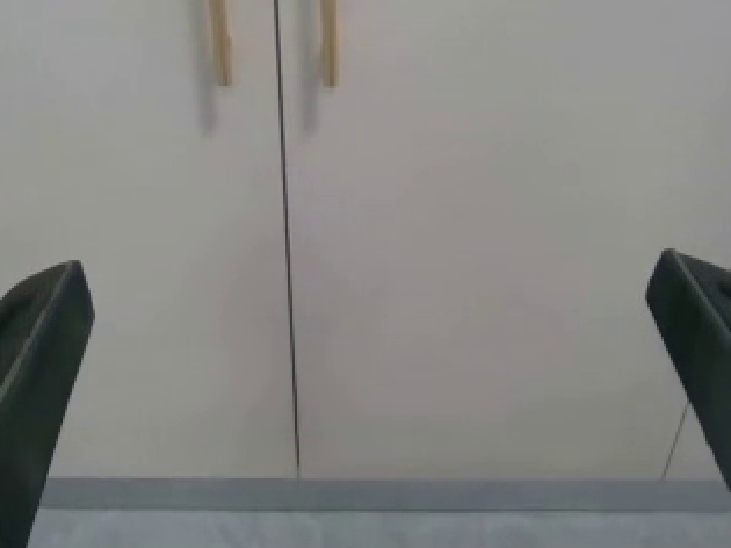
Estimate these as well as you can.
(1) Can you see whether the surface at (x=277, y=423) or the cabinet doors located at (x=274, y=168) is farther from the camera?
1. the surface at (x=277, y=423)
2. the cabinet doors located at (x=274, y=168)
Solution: 1
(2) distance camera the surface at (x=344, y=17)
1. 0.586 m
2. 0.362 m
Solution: 1
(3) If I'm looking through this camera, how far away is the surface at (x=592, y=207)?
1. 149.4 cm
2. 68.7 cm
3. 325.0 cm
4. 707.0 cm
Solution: 2
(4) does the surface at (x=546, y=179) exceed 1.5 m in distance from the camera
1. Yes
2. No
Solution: 2
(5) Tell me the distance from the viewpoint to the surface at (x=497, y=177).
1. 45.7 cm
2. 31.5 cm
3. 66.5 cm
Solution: 3
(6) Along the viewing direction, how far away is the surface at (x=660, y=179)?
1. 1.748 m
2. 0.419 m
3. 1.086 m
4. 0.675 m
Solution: 4
